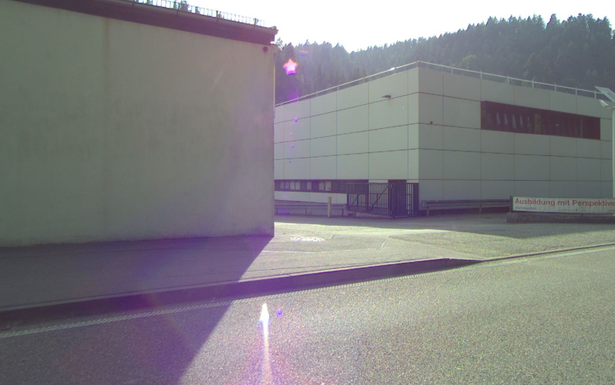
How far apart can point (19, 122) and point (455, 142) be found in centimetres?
2056

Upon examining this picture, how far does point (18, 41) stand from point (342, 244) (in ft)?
21.1

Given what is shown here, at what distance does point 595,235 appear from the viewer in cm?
1088

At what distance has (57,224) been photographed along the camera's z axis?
7274 mm

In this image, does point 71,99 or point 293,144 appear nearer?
point 71,99

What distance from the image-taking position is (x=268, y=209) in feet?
30.9

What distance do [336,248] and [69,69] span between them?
216 inches

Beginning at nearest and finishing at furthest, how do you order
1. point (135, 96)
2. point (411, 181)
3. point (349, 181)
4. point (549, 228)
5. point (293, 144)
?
point (135, 96)
point (549, 228)
point (411, 181)
point (349, 181)
point (293, 144)

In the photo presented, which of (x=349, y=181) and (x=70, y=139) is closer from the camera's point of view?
(x=70, y=139)

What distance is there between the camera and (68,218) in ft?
24.1

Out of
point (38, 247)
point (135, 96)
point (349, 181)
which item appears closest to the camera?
point (38, 247)

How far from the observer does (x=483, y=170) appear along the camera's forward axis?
2449 cm

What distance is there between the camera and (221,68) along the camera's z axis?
28.6ft

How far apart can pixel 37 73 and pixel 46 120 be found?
2.44 feet

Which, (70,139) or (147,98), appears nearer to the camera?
(70,139)

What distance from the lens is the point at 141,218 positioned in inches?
316

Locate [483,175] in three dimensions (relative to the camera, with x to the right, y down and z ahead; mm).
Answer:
(9667, -941, 24486)

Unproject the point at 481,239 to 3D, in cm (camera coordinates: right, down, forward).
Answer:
(378, 98, 973)

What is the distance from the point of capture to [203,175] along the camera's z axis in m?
8.64

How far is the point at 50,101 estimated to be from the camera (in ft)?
23.3

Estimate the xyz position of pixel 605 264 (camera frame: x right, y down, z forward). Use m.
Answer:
(5.00, 1.15, 7.65)

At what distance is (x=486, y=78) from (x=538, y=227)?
48.5 feet

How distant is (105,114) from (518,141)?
2447 cm
